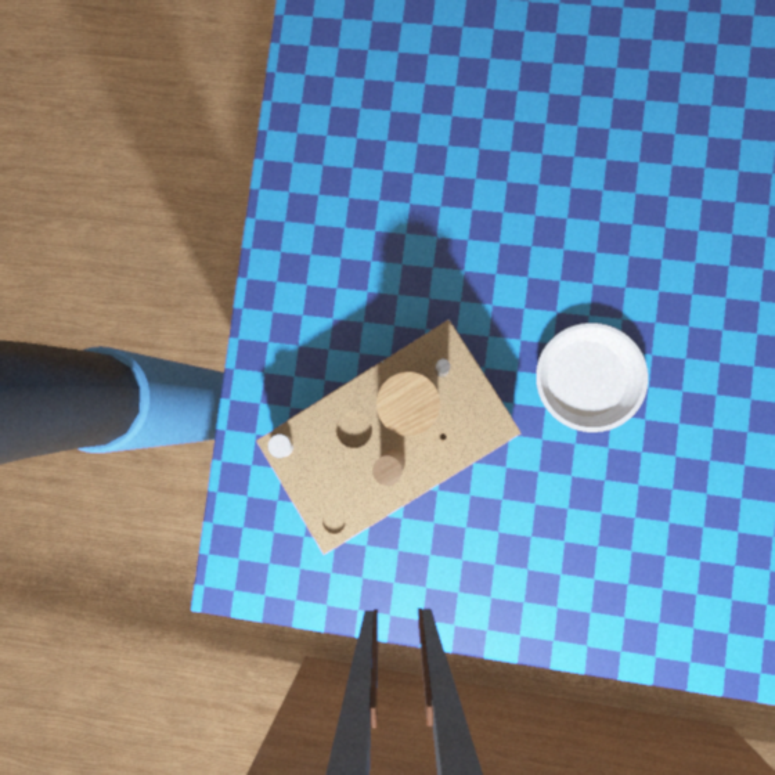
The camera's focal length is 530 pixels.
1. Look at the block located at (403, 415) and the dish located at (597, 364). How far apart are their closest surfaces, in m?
0.032 m
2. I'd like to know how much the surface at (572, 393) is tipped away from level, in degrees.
0°
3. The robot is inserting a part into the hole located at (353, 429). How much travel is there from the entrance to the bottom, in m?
0.009 m
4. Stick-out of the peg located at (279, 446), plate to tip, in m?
0.010 m
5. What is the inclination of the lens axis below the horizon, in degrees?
85°
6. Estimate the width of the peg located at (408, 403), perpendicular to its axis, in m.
0.042 m
